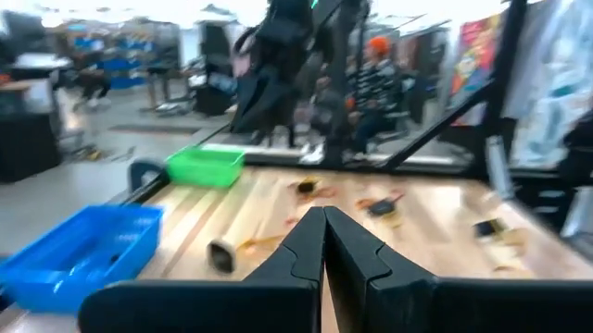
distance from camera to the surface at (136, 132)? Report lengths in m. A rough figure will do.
About 4.44 metres.
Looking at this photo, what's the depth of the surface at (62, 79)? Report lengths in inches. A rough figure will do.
About 133 inches.
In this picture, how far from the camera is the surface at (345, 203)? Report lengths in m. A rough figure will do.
About 0.59 metres.
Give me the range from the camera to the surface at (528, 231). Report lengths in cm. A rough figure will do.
About 51 centimetres.
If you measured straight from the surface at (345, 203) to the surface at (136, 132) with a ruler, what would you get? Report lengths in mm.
About 4633 millimetres.
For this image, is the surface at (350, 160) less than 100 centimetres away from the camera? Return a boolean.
True
